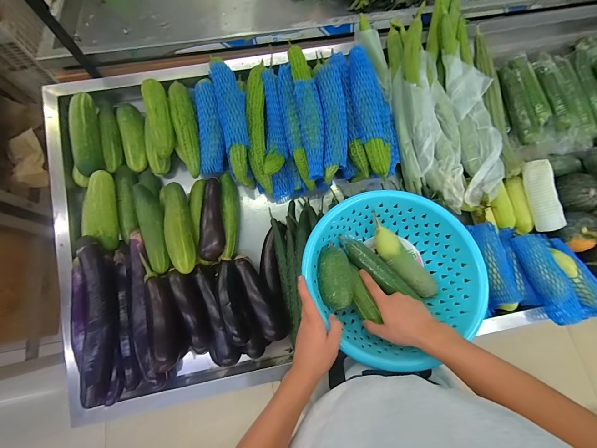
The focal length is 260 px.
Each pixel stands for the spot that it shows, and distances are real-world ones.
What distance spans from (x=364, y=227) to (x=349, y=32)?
0.606m

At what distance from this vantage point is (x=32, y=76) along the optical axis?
1291 mm

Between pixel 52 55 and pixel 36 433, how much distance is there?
1451 mm

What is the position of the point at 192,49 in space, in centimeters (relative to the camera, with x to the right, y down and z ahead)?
(-30.1, -49.3, 74.6)

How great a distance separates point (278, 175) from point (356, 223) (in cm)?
25.4

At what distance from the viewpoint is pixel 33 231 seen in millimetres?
1281

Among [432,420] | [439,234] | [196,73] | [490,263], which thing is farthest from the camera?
[196,73]

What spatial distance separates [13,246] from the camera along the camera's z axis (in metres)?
1.181

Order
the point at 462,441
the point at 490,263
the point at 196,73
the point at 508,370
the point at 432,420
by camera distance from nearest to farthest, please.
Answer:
the point at 462,441, the point at 432,420, the point at 508,370, the point at 490,263, the point at 196,73

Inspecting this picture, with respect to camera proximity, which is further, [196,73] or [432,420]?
[196,73]

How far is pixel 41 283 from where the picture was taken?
4.174 feet

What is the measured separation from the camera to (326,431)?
321 mm

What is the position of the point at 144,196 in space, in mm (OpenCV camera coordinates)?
(-374, -66, 639)

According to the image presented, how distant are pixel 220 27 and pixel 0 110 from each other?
1.215 m

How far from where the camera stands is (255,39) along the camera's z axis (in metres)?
0.753

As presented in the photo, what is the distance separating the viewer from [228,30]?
0.862 meters

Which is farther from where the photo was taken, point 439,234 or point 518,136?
point 518,136

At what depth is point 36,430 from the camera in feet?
3.615

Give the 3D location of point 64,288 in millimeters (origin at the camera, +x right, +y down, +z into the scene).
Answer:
(-553, 152, 624)

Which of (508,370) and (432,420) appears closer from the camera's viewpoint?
(432,420)

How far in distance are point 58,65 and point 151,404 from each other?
153.4cm

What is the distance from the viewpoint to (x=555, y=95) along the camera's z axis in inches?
28.75

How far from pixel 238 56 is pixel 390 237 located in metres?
0.632
